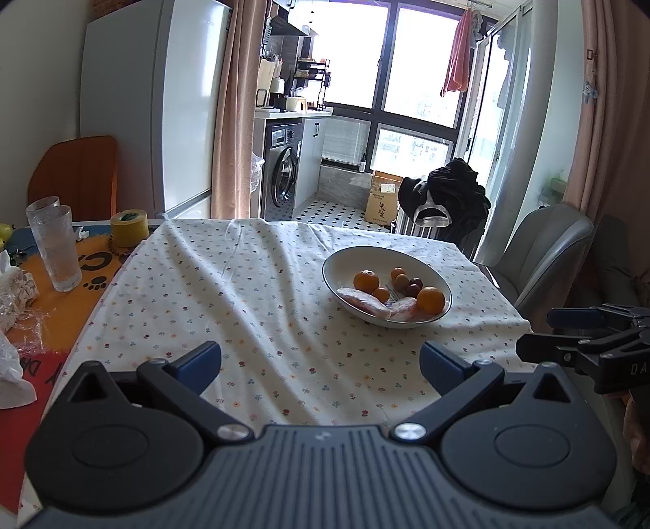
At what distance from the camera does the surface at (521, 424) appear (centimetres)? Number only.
5.2
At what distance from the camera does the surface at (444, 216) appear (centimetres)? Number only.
129.7
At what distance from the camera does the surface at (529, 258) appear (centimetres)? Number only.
110.3
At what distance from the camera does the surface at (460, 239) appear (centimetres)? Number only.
131.6
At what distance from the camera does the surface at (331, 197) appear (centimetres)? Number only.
304.8
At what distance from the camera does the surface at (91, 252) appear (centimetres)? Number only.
46.6
